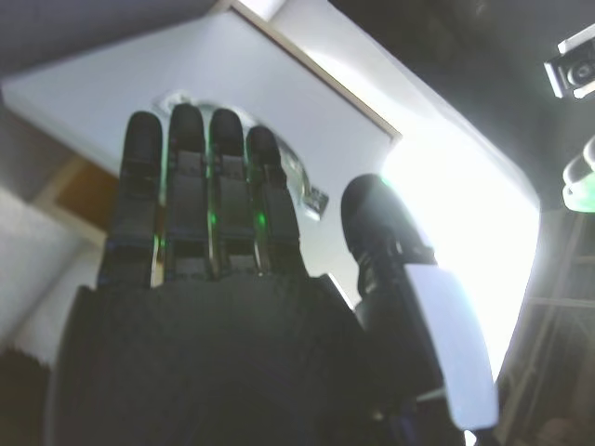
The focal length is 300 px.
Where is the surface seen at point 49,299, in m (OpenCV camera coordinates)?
(-0.352, 0.085, 0.402)

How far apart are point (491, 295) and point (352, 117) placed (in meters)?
0.501

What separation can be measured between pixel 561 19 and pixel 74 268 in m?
0.977

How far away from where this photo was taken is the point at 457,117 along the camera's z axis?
632 millimetres

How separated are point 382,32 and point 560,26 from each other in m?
0.351

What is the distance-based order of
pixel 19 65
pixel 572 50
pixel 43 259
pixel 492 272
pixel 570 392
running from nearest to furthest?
pixel 19 65 → pixel 572 50 → pixel 43 259 → pixel 492 272 → pixel 570 392

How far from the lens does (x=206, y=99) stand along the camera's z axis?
0.982 feet

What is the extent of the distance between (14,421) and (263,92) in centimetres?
72.7

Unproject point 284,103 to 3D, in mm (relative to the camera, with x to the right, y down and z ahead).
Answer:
(-17, -151, 327)

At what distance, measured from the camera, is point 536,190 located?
2.240 ft

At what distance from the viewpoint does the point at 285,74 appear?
331 mm

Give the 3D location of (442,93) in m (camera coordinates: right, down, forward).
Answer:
(0.314, -0.322, 0.637)

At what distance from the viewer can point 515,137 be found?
2.218ft

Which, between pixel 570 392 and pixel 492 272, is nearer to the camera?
pixel 492 272

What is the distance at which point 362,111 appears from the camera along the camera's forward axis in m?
0.351

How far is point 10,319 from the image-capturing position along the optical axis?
1.121ft

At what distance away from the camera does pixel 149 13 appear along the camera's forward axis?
240mm

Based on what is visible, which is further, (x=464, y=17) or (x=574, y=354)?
(x=574, y=354)

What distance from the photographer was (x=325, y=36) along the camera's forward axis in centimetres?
56.2

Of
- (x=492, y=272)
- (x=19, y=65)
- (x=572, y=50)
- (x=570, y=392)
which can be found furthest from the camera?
(x=570, y=392)

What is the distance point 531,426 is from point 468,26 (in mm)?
2209

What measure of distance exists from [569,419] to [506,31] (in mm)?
2212

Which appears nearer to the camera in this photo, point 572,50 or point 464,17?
point 572,50
